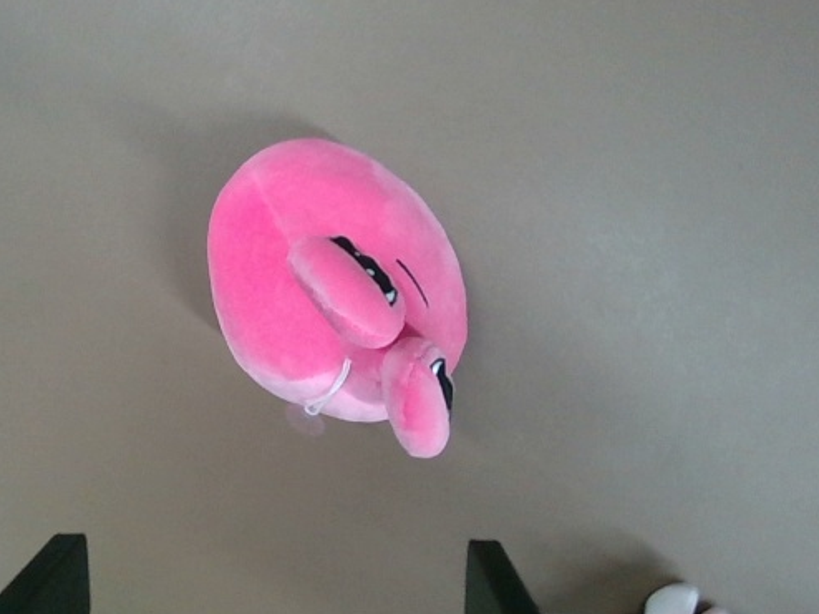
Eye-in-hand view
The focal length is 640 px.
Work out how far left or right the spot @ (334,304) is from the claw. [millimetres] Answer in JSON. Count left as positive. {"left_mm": -17}
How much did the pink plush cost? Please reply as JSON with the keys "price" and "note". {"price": null, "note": "The price can't be told from the photo."}
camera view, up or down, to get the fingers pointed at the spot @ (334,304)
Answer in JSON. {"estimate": "up"}
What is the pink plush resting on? It is lying on a plain greyish-beige surface.
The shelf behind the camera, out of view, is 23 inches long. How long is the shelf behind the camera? 23 inches
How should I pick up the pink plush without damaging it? Grip it gently around its soft, round body rather than pulling on the thin white loop.
